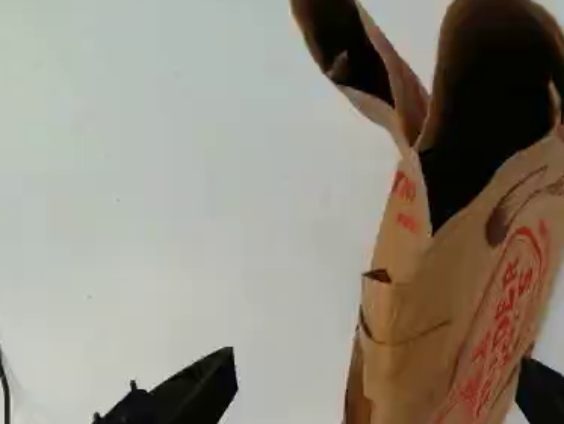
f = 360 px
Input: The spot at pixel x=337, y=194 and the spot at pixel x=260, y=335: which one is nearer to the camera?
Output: the spot at pixel x=337, y=194
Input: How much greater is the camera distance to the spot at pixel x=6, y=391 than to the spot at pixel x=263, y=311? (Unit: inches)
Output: roughly 13.0 in
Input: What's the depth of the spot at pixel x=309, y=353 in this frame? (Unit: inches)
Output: roughly 19.6 in
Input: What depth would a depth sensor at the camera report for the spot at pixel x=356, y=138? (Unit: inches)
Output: roughly 17.5 in
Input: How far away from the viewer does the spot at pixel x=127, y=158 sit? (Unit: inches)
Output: roughly 24.3 in
